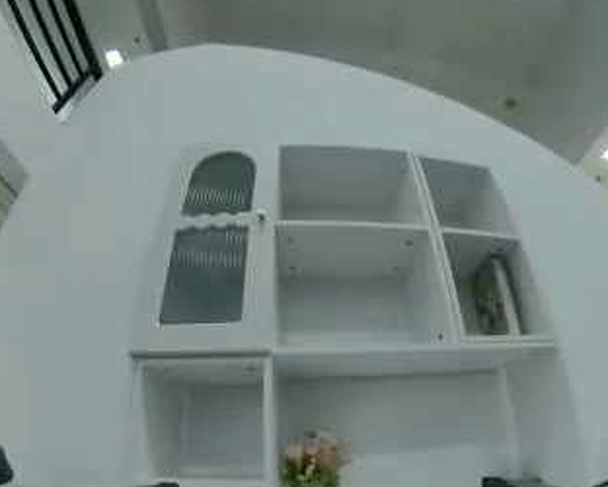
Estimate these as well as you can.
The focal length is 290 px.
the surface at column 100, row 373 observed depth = 73.9 cm
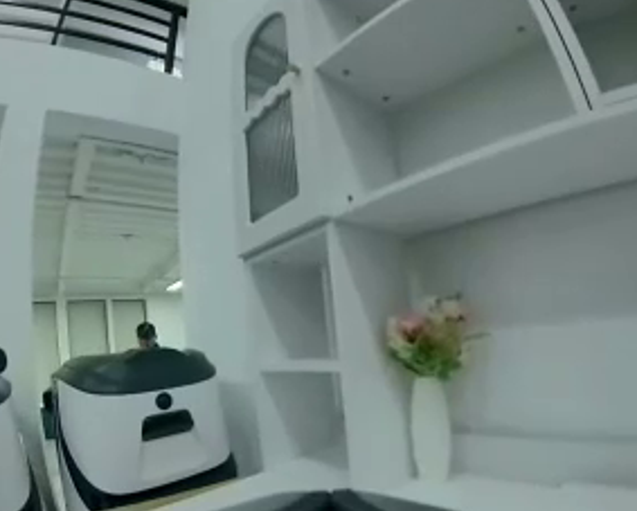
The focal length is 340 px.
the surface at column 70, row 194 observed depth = 252.6 cm
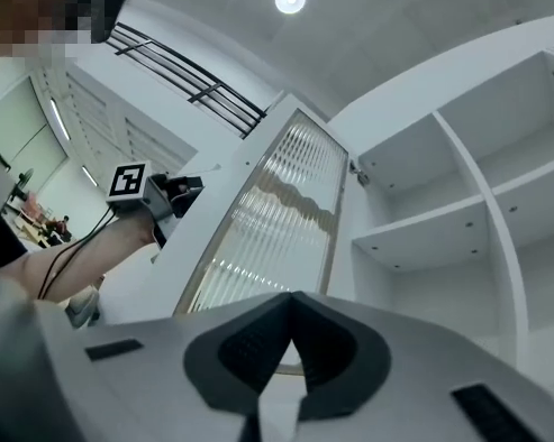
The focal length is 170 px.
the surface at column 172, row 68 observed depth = 167.5 cm
